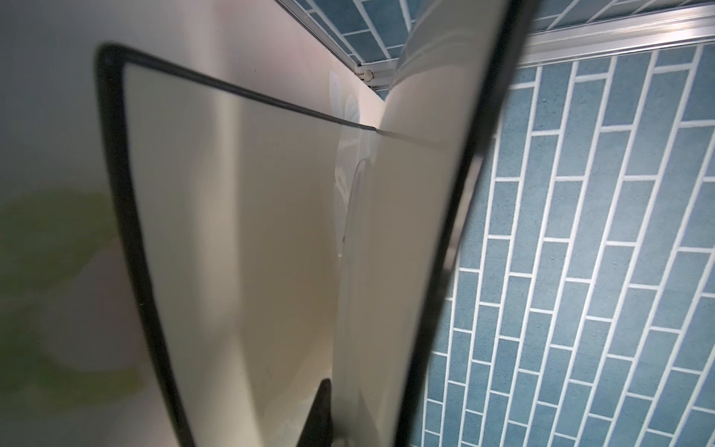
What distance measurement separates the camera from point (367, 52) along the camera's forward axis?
13.99 inches

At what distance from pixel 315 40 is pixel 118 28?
136mm

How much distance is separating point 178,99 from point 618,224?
550 millimetres

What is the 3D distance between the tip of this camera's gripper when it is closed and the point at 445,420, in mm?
632

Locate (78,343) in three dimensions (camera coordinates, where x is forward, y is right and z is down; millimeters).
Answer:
(67, -72, 24)

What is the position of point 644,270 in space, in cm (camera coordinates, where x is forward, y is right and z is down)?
(38.2, 45.3, 3.5)

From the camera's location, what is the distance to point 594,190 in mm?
376

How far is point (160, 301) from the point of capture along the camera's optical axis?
8.6cm

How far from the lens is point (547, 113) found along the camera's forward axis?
1.213 ft

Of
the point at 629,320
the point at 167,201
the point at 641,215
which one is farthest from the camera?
the point at 629,320

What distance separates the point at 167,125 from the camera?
0.279ft

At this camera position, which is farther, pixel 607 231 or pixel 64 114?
pixel 607 231

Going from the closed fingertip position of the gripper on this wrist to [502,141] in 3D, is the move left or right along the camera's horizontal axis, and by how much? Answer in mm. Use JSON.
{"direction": "right", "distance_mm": 246}

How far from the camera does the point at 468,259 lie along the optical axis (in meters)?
0.465

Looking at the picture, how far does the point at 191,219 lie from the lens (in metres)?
0.095

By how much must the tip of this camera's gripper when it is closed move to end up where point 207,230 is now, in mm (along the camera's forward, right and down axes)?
(8, -56, -56)

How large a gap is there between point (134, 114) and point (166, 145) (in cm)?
1.1

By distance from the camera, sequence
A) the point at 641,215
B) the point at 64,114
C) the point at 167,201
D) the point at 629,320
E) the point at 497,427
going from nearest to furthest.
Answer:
the point at 64,114
the point at 167,201
the point at 641,215
the point at 629,320
the point at 497,427

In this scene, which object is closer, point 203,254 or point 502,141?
point 203,254

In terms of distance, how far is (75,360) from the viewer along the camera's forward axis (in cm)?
6.6

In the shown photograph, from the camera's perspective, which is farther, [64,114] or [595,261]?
[595,261]

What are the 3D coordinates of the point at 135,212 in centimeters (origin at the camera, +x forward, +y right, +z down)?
(7.8, -6.6, -0.9)

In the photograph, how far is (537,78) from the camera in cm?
36.3

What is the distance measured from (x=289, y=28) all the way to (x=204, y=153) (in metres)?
0.100

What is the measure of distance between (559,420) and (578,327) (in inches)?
7.72

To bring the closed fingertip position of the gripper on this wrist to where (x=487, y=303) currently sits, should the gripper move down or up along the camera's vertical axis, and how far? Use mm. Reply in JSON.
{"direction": "down", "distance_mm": 55}

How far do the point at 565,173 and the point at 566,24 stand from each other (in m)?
0.181
